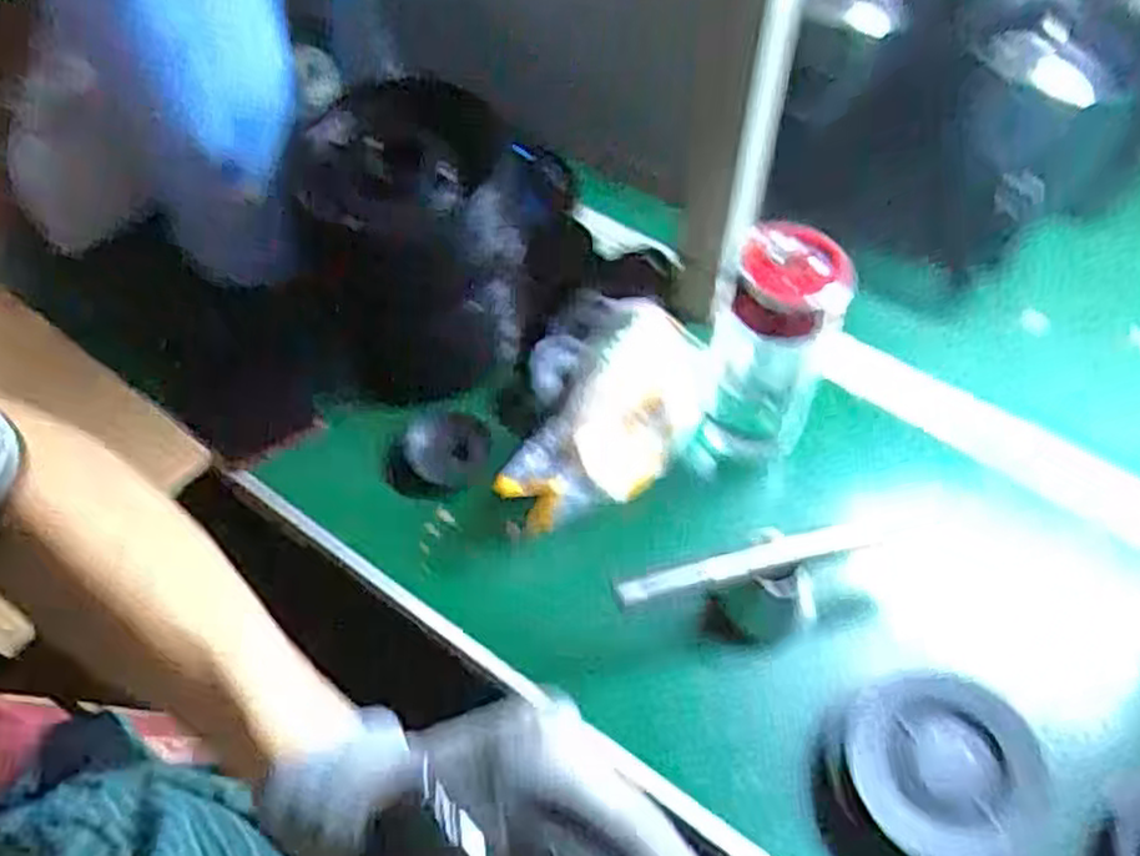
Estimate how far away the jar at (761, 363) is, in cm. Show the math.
Edges: (800, 223), (704, 476)
Real size ≈ 18.0 cm
Size in pixels = sqrt((800 - 704)^2 + (476 - 223)^2) = 271 px
Focal length ≈ 900 px
Depth = focal length * real size / size in pixels = 900 * 18.0 / 271 = 59.8 cm
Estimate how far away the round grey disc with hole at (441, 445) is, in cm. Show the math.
Edges: (402, 445), (491, 445)
Real size ≈ 6.2 cm
Size in pixels = 491 - 402 = 89 px
Depth = focal length * real size / size in pixels = 900 * 6.2 / 89 = 62.7 cm
